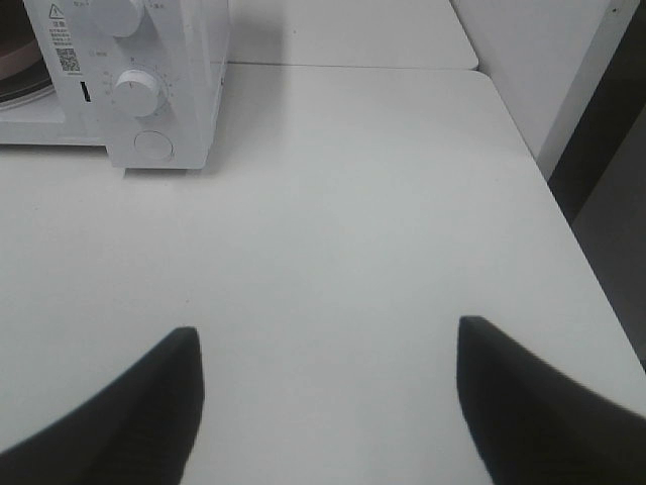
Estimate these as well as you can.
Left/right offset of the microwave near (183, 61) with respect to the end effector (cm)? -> 11.0 left
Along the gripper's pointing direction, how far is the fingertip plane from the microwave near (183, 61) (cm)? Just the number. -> 34.8
